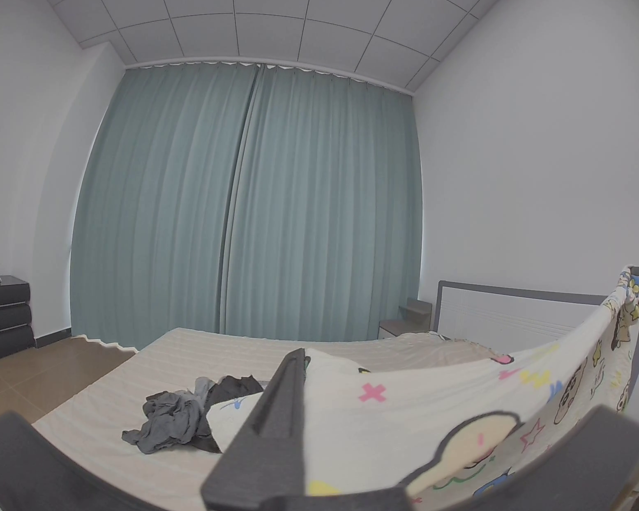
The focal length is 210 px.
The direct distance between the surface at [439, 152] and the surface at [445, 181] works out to 0.31 m.
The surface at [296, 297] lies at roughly 1.67 m from the camera.
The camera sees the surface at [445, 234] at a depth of 1.64 m.
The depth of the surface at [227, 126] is 1.56 m.
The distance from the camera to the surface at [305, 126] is 1.72 m.
